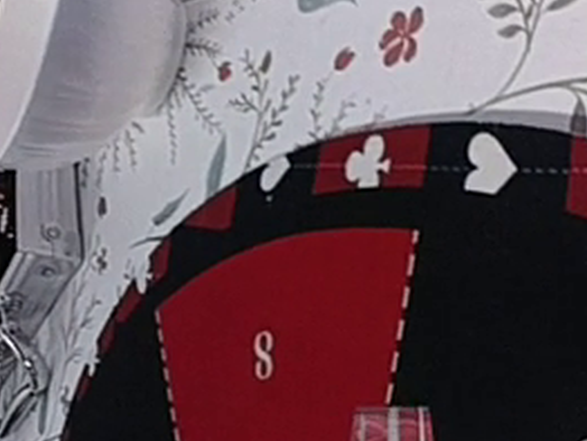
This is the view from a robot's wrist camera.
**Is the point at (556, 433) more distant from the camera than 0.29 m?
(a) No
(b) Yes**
a

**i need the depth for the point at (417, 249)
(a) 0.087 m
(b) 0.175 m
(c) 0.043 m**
b

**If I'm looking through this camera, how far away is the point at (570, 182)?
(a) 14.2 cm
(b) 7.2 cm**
a

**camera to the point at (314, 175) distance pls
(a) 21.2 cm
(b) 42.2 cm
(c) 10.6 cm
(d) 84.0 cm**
a

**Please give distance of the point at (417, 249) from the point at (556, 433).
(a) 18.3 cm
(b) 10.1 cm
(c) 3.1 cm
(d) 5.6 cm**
d

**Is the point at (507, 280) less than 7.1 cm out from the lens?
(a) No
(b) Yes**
a

